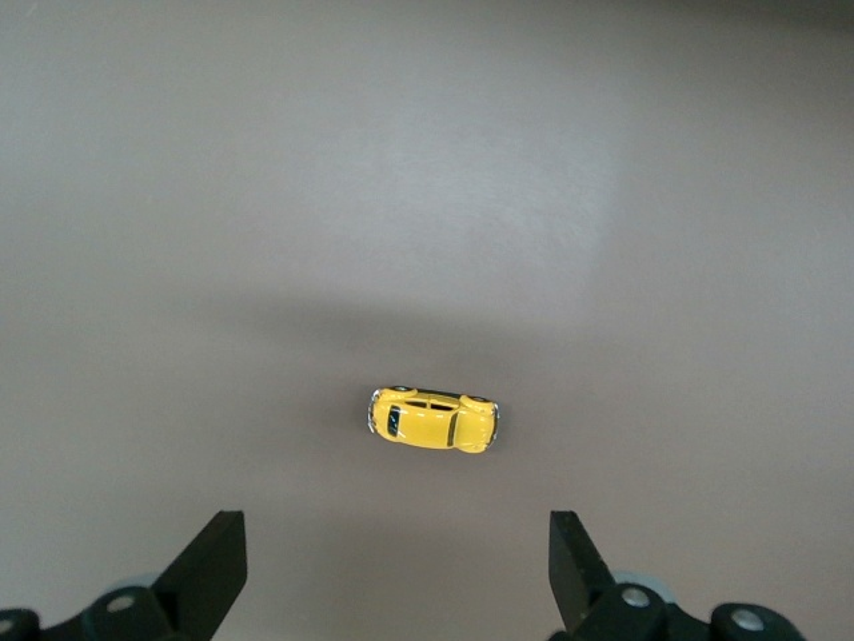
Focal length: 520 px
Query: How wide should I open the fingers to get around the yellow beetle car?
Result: 0.049 m
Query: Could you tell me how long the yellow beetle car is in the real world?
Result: 0.111 m
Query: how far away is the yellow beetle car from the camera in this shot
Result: 0.430 m
